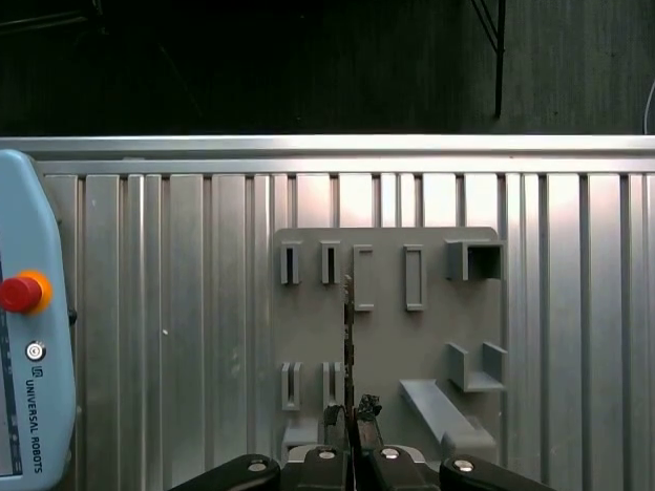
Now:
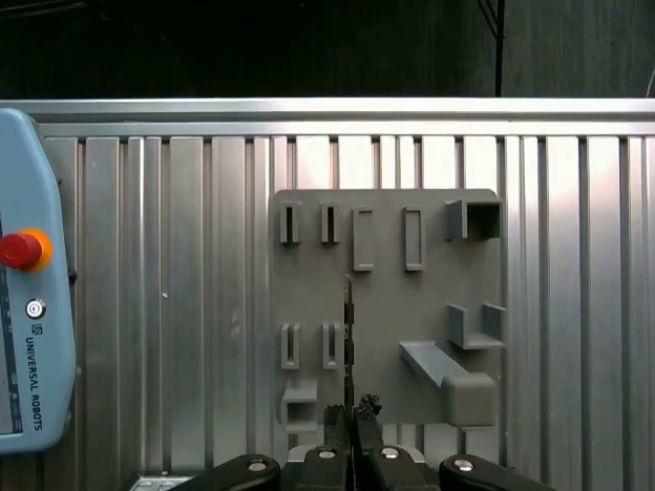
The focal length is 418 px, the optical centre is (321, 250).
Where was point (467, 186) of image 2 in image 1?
[468, 223]
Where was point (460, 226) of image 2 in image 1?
[460, 268]
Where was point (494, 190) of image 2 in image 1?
[495, 227]
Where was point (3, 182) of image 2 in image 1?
[3, 223]
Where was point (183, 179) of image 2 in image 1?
[183, 217]
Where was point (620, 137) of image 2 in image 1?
[621, 174]
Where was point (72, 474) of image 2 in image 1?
out of view
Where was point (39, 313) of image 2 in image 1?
[39, 355]
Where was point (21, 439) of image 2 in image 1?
[21, 481]
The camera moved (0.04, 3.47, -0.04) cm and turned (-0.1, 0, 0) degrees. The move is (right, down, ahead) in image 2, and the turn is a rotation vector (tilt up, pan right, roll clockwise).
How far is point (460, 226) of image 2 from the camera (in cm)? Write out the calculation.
In image 1: (460, 268)
Lens distortion: small
Corrected for the turn = (460, 268) rotated by (0.1, 0, 0) degrees = (460, 267)
Disparity in y = 267 - 226 = 41 px
Pixels from centre = 267 - 250 = 17 px
Depth = (focal length * move down - pixels from centre * move ahead) / disparity = (418 * 3.47 - 17 * (-0.04)) / 41 = (1450.46 - (-0.68)) / 41 = 1451.14 / 41 = 35.4 cm
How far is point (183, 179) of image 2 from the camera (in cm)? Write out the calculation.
In image 1: (183, 217)
Lens distortion: small
Corrected for the turn = (183, 217) rotated by (0.1, 0, 0) degrees = (183, 216)
Disparity in y = 216 - 179 = 37 px
Pixels from centre = 216 - 250 = -34 px
Depth = (focal length * move down - pixels from centre * move ahead) / disparity = (418 * 3.47 - (-34) * (-0.04)) / 37 = (1450.46 - 1.36) / 37 = 1449.1 / 37 = 39.2 cm
